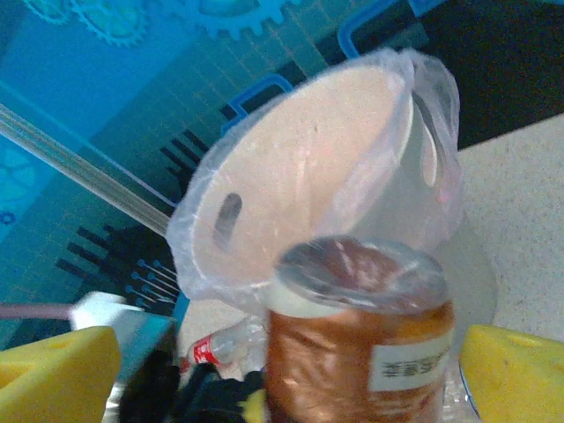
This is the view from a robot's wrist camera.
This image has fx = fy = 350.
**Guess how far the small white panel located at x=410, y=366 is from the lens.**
~93 millimetres

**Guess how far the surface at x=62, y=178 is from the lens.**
~798 millimetres

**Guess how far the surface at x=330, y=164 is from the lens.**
~478 millimetres

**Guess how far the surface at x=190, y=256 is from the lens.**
~346 millimetres

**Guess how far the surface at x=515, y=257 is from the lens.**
~435 millimetres

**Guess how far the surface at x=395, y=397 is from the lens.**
~94 millimetres

